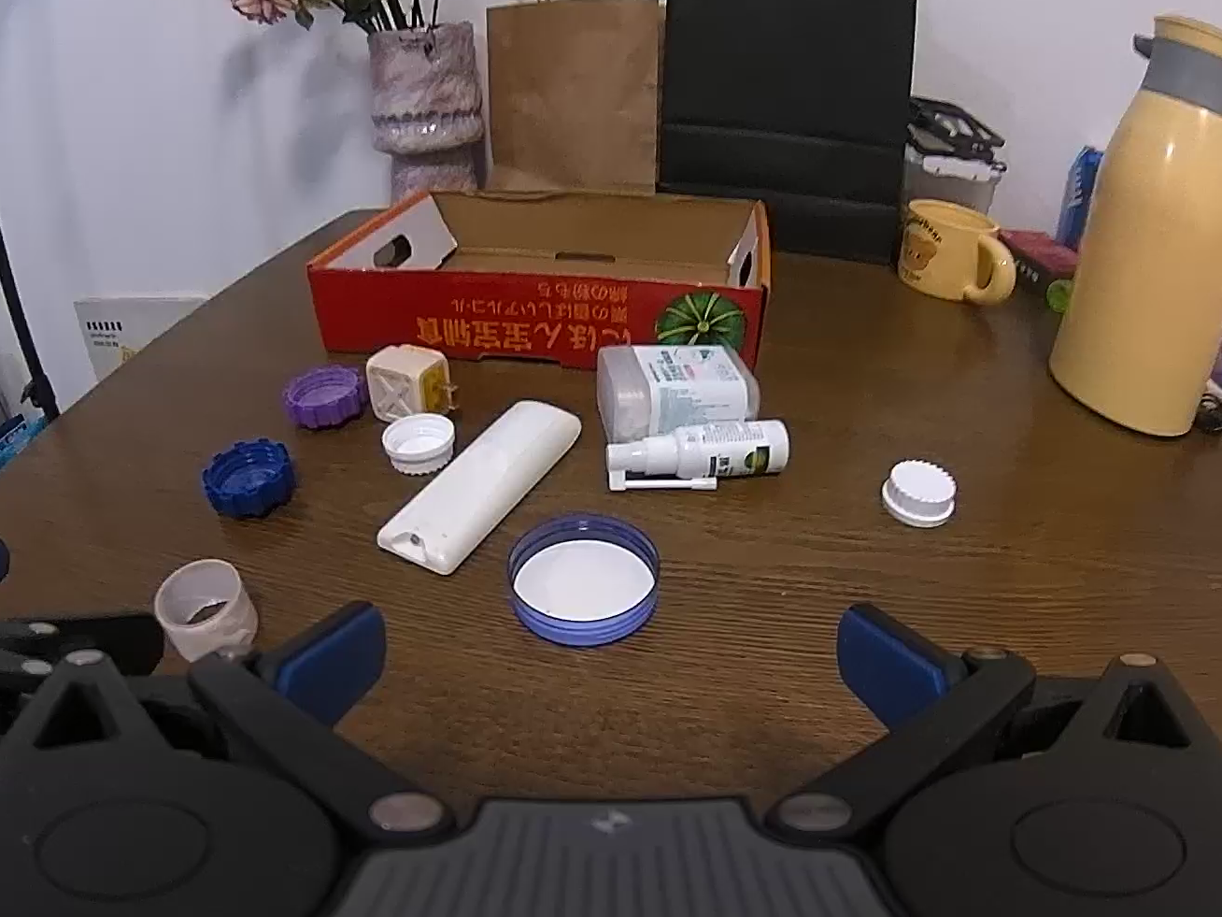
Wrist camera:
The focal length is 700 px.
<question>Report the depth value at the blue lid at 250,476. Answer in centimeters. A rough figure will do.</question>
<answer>Around 36 centimeters.</answer>
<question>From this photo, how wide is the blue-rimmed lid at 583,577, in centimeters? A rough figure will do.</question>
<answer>I'd put it at 7 centimeters.</answer>
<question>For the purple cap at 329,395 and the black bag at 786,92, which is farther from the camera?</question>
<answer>The black bag is further.</answer>
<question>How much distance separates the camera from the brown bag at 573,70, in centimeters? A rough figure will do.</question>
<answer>Looks like 69 centimeters.</answer>
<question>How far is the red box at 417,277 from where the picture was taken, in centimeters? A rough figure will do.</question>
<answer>Its depth is about 45 centimeters.</answer>
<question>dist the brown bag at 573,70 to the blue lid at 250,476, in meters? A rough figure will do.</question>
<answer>Close to 0.57 meters.</answer>
